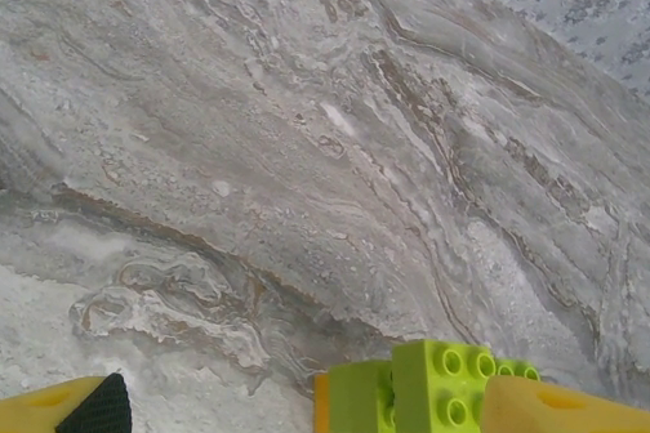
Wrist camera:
the lime-green lego brick at column 361, row 406 along-axis distance ahead of gripper	9.0 centimetres.
the green toy block at column 511, row 364 along-axis distance ahead of gripper	9.8 centimetres.
side offset from the jaws to the lime-green lego brick at column 361, row 406	2.6 centimetres right.
wrist-cam vertical offset from the gripper's centerline to the lime-green lego brick at column 361, row 406	9.5 centimetres down.
